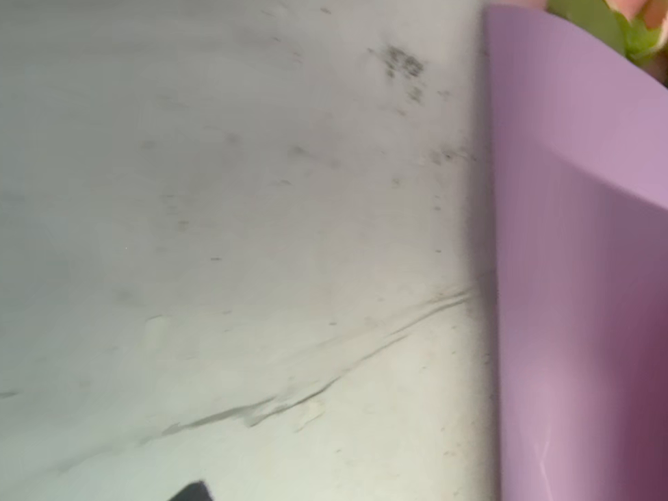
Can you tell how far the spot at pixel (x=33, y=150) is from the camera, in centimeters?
around 15.2cm
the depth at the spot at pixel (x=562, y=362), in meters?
around 0.161m
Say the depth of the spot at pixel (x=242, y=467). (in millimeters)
around 166mm
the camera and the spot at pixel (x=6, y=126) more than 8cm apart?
yes
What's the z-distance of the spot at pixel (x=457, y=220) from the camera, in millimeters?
around 188mm
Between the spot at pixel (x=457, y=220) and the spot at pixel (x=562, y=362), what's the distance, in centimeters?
around 6.8cm
